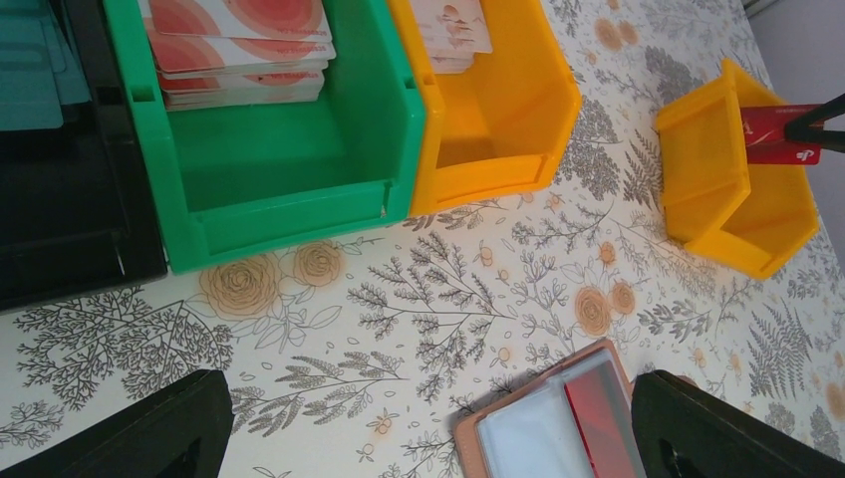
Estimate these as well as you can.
1. What is the position of the red card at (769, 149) relative to the gripper's fingertip point, as x, y, z in mm with camera axes x right, y down, z forward?
(311, -114, 291)
